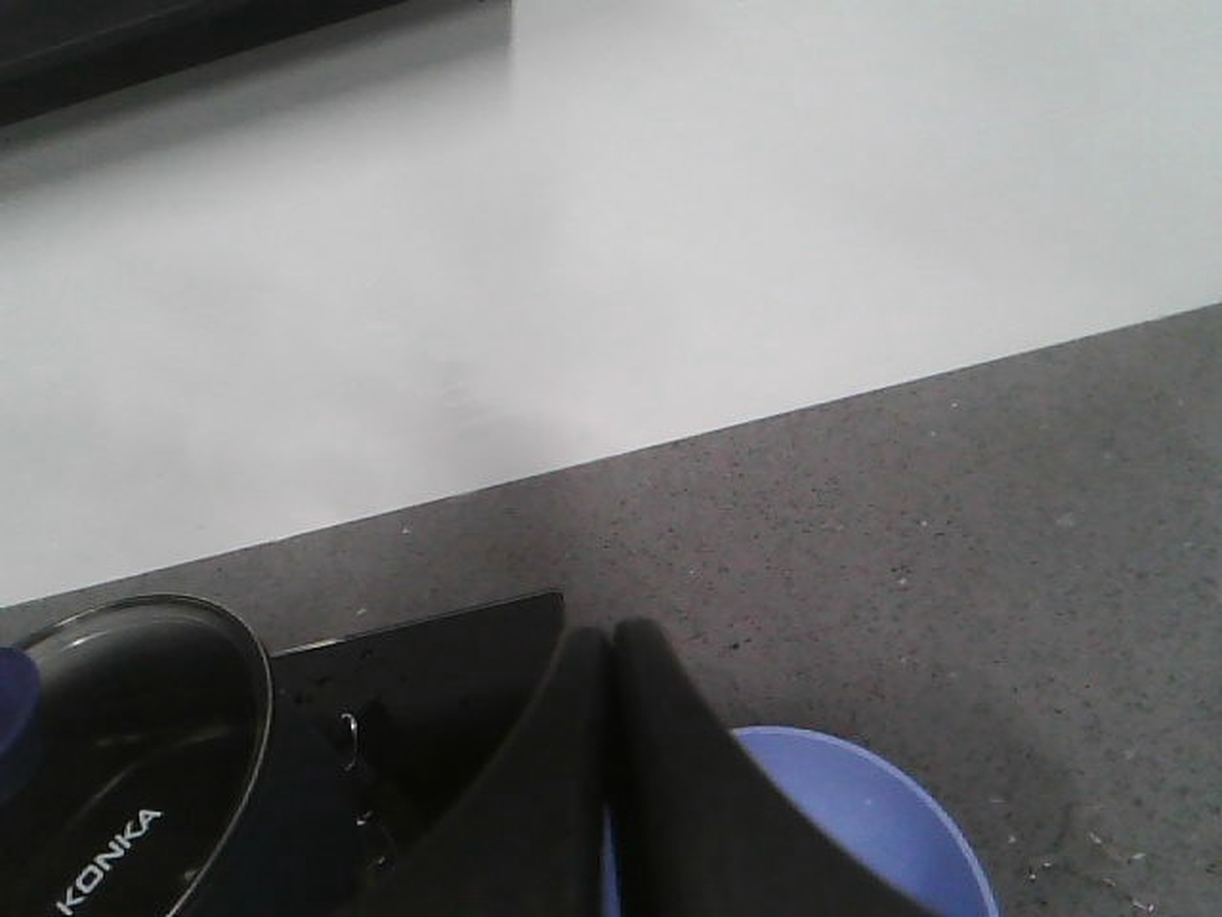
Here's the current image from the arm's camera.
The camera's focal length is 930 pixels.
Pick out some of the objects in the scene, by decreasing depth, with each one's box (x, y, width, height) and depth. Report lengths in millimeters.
- blue round object: [735, 726, 266, 191], 357 mm
- black rice cooker: [0, 596, 359, 321], 329 mm
- blue round object: [0, 648, 40, 154], 311 mm

